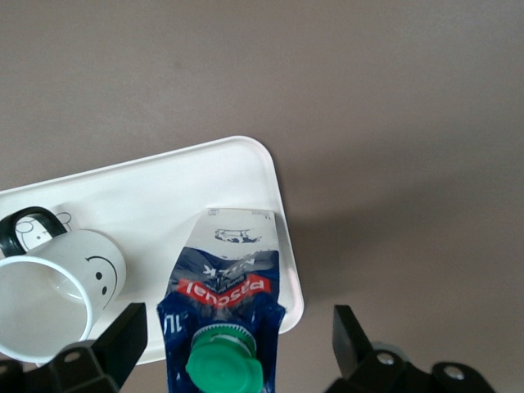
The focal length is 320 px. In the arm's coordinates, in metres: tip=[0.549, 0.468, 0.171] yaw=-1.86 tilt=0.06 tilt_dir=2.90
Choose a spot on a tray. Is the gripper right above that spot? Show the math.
Tray: at (144, 202)
Where the gripper would land: (243, 313)
Gap right in the image: about -0.110 m
Gap up in the image: about 0.028 m
Image right, in the arm's axes = (cos(yaw), sin(yaw)) = (cos(-1.86), sin(-1.86)) = (-0.285, -0.958)
Image up, in the arm's axes = (-sin(yaw), cos(yaw)) = (0.958, -0.285)
Move = gap right * image right + gap up * image up = -0.110 * (-0.285, -0.958) + 0.028 * (0.958, -0.285) = (0.058, 0.097) m
New position = tip + move = (0.549, 0.468) + (0.058, 0.097) = (0.607, 0.565) m
Length of the move = sqrt(0.058^2 + 0.097^2) = 0.113 m
Lined up (within 0.02 m)? 0.113 >= 0.02, so no
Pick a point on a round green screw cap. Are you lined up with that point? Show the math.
Round green screw cap: at (223, 364)
Where the gripper would land: (243, 313)
Gap right in the image: about -0.008 m
Gap up in the image: about -0.012 m
Image right, in the arm's axes = (cos(yaw), sin(yaw)) = (cos(-1.86), sin(-1.86)) = (-0.285, -0.958)
Image up, in the arm's axes = (-sin(yaw), cos(yaw)) = (0.958, -0.285)
Move = gap right * image right + gap up * image up = -0.008 * (-0.285, -0.958) + (-0.012) * (0.958, -0.285) = (-0.009, 0.011) m
New position = tip + move = (0.549, 0.468) + (-0.009, 0.011) = (0.540, 0.479) m
Length of the move = sqrt((-0.009)^2 + 0.011^2) = 0.014 m
Lined up (within 0.02 m)? 0.014 < 0.02, so yes
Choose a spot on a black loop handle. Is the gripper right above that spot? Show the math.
Black loop handle: at (11, 247)
Where the gripper would land: (243, 313)
Gap right in the image: about -0.206 m
Gap up in the image: about 0.001 m
Image right, in the arm's axes = (cos(yaw), sin(yaw)) = (cos(-1.86), sin(-1.86)) = (-0.285, -0.958)
Image up, in the arm's axes = (-sin(yaw), cos(yaw)) = (0.958, -0.285)
Move = gap right * image right + gap up * image up = -0.206 * (-0.285, -0.958) + 0.001 * (0.958, -0.285) = (0.060, 0.197) m
New position = tip + move = (0.549, 0.468) + (0.060, 0.197) = (0.609, 0.665) m
Length of the move = sqrt(0.060^2 + 0.197^2) = 0.206 m
Lined up (within 0.02 m)? 0.206 >= 0.02, so no
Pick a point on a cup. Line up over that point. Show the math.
Cup: at (59, 286)
Where the gripper would land: (243, 313)
Gap right in the image: about -0.207 m
Gap up in the image: about -0.061 m, ignoring height (the point only appears above the landing spot because of the viewpoint)
Image right, in the arm's axes = (cos(yaw), sin(yaw)) = (cos(-1.86), sin(-1.86)) = (-0.285, -0.958)
Image up, in the arm's axes = (-sin(yaw), cos(yaw)) = (0.958, -0.285)
Move = gap right * image right + gap up * image up = -0.207 * (-0.285, -0.958) + (-0.061) * (0.958, -0.285) = (0.001, 0.216) m
New position = tip + move = (0.549, 0.468) + (0.001, 0.216) = (0.550, 0.684) m
Length of the move = sqrt(0.001^2 + 0.216^2) = 0.216 m
Lined up to begin with (within 0.02 m)? 0.216 >= 0.02, so no
